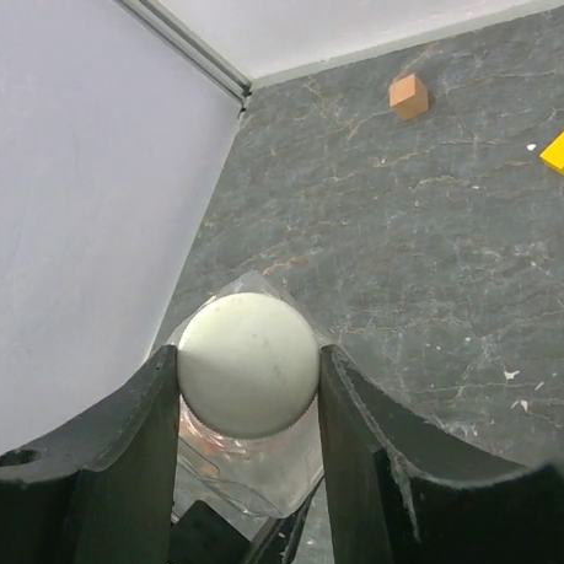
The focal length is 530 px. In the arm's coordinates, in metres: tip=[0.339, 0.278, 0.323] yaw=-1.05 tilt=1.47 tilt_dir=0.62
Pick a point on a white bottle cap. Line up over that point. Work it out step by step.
White bottle cap: pixel (248, 364)
Where the gripper would land: (251, 356)
Offset right in the picture ≈ 0.007 m
Offset up in the picture ≈ -0.006 m
Picture right, in the arm's axes = (cos(yaw), sin(yaw)) = (cos(-1.05), sin(-1.05)) = (0.498, -0.867)
Picture up, in the arm's axes = (-sin(yaw), cos(yaw)) = (0.867, 0.498)
Move = offset right · picture right + offset up · picture up = 0.007 · (0.498, -0.867) + (-0.006) · (0.867, 0.498) = (-0.002, -0.009) m
New position = tip + move = (0.339, 0.278) + (-0.002, -0.009) = (0.337, 0.269) m
Length of the move = √((-0.002)² + (-0.009)²) = 0.009 m
Lined up already (within 0.02 m)? 0.009 < 0.02, so yes
